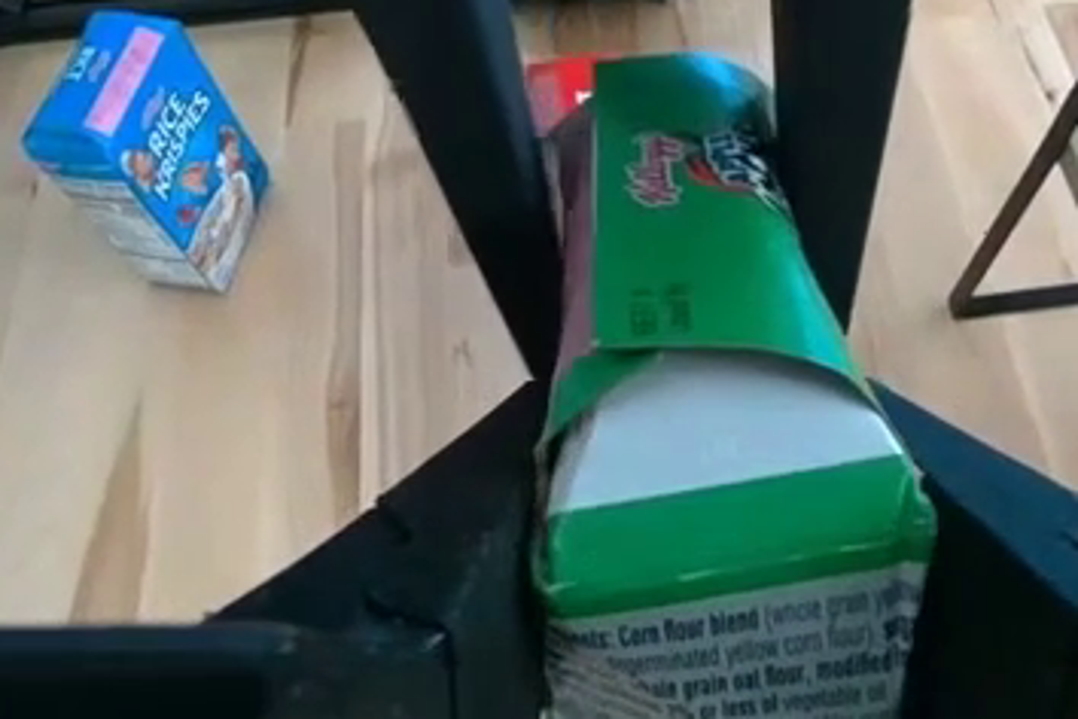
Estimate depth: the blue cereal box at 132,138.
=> Roughly 409 mm.
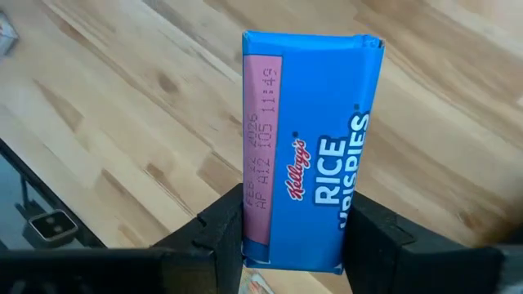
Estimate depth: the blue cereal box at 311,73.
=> Roughly 72 mm.
